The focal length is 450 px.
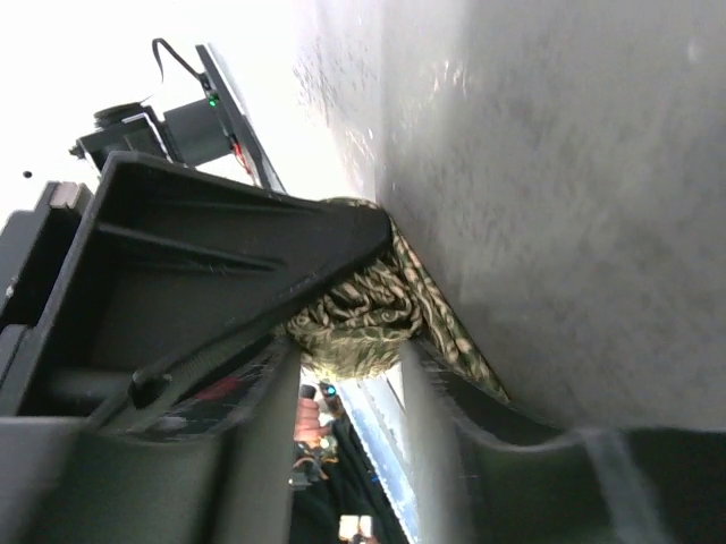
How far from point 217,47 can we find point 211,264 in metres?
0.336

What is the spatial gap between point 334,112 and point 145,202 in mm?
66

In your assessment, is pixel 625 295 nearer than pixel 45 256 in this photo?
Yes

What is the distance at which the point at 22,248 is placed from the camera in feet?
0.363

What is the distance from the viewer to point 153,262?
122 millimetres

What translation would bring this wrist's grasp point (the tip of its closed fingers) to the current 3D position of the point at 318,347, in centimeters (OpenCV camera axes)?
(-0.8, -0.1, -2.8)

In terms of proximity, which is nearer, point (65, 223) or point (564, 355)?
point (564, 355)

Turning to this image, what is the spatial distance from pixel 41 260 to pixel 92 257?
15mm

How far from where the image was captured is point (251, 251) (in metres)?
0.126

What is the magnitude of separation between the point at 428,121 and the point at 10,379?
0.330 ft

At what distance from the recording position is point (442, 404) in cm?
8.5

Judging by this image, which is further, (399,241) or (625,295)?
(399,241)

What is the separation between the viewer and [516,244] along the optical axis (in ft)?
0.257

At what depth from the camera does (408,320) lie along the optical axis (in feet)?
0.438

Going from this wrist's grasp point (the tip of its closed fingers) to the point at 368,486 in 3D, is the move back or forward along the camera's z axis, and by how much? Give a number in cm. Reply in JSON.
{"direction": "forward", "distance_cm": 88.8}

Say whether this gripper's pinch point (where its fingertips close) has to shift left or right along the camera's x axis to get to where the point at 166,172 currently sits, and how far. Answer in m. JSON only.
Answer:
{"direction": "left", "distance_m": 0.053}

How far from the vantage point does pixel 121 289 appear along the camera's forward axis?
0.389ft

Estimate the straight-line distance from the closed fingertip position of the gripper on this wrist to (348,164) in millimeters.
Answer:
60

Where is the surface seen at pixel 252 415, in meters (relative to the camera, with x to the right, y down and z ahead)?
(-0.020, 0.025, 0.079)

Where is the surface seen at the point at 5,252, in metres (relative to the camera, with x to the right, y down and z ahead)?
(-0.090, -0.006, 0.110)

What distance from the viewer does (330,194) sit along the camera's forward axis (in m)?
0.204

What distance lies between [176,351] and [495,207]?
0.257ft

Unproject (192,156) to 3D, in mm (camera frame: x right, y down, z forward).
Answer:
(-173, -120, 447)

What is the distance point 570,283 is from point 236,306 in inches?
3.22

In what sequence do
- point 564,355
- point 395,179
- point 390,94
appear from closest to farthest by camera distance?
point 564,355
point 390,94
point 395,179

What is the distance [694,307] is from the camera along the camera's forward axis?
0.050 metres

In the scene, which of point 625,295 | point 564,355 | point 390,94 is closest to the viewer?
point 625,295
